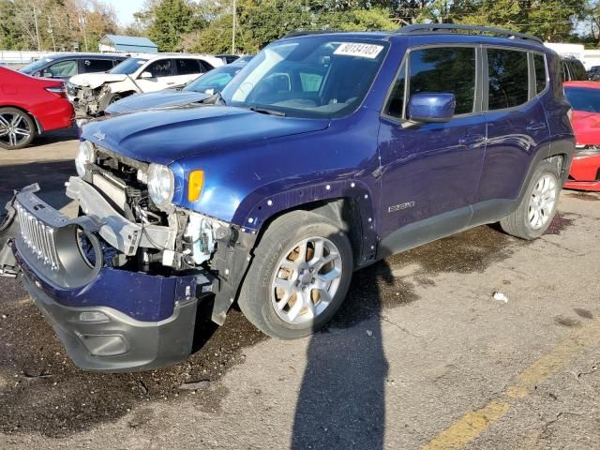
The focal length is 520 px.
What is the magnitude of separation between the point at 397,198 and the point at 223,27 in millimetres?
56031

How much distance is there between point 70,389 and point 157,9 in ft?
205

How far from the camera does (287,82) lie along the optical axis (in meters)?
4.09

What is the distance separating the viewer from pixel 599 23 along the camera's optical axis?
174ft

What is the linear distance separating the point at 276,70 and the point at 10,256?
242 cm

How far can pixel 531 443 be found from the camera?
101 inches

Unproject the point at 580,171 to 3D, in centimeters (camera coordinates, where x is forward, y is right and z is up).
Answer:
(727, 396, 76)

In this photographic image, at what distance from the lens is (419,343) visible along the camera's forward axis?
11.4ft

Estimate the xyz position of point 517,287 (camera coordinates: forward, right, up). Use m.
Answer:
(4.45, 1.88, -0.54)

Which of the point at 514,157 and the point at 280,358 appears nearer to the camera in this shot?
the point at 280,358

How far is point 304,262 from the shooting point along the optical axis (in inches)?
129

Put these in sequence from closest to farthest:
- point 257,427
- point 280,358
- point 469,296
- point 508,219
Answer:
point 257,427, point 280,358, point 469,296, point 508,219

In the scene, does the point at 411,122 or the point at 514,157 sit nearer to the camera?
the point at 411,122

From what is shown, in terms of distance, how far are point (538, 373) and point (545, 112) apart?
9.53ft

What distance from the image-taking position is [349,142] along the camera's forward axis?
11.0 feet

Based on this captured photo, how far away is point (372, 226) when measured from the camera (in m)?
3.59

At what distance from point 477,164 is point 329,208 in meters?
1.62

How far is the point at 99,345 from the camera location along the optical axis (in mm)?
2670

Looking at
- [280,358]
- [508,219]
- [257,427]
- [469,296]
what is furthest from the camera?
[508,219]

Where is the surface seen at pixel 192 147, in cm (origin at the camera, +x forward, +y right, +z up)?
(288, -60, 43)

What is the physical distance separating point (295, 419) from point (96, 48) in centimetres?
7121

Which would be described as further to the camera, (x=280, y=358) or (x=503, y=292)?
(x=503, y=292)

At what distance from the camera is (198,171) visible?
2777 millimetres
